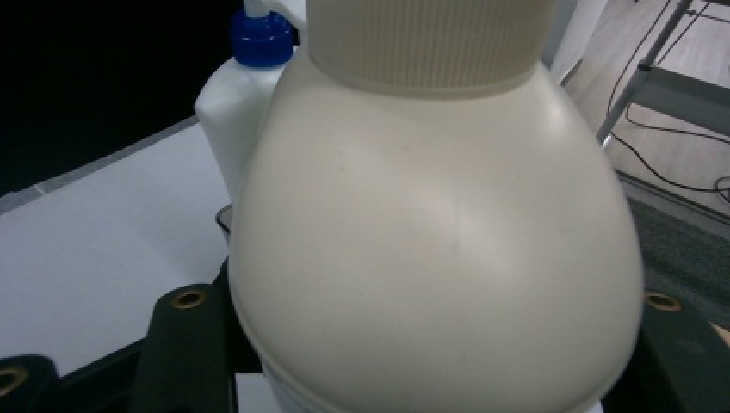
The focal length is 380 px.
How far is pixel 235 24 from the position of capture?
0.218 m

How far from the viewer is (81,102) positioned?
974 mm

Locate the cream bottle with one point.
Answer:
(439, 233)

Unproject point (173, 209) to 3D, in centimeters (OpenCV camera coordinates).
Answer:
(-21.7, 0.4, 42.2)

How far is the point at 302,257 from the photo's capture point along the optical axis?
0.060 meters

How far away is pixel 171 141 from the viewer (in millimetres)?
504

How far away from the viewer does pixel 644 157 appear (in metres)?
1.552

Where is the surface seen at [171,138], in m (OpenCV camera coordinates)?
(-0.263, -0.092, 0.508)

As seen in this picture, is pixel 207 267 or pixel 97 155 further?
pixel 97 155

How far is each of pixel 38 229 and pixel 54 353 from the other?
0.513 ft

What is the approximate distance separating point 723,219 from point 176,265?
1.748m

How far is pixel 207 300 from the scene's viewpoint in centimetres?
8.0

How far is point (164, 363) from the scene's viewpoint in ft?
0.208

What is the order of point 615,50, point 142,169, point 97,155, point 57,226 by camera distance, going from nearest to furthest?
point 57,226 → point 142,169 → point 97,155 → point 615,50

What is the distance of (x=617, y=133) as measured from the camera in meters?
1.657

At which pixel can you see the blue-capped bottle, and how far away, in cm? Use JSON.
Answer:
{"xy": [250, 78], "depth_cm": 22.3}

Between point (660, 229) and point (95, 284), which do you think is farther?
point (660, 229)

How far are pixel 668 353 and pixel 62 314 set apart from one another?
426 millimetres

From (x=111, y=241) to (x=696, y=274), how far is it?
152.8 cm
